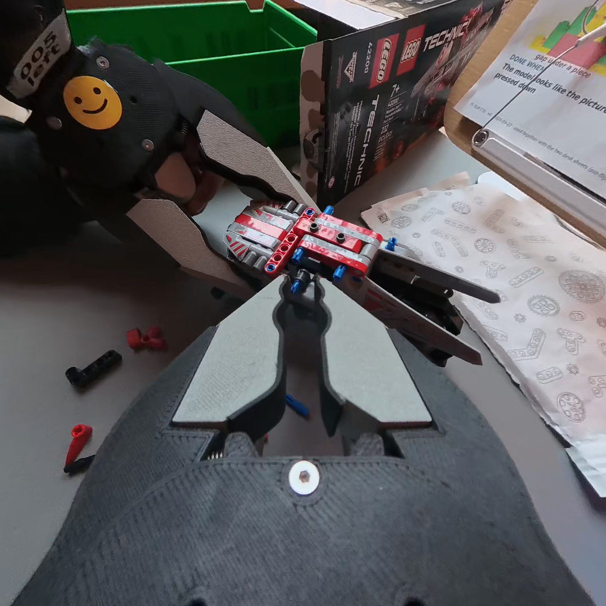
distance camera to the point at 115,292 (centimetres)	22.3
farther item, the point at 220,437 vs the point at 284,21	point at 284,21
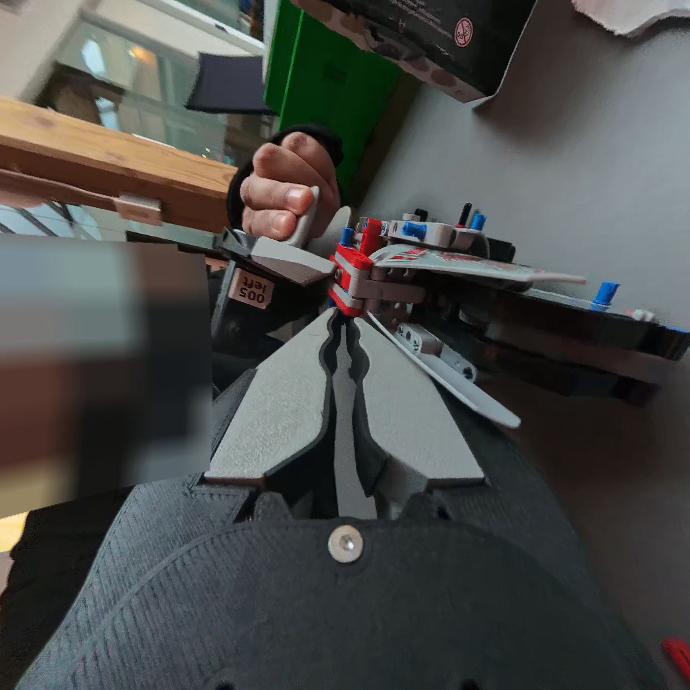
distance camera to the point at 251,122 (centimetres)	427.5
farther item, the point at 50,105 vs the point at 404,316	point at 50,105
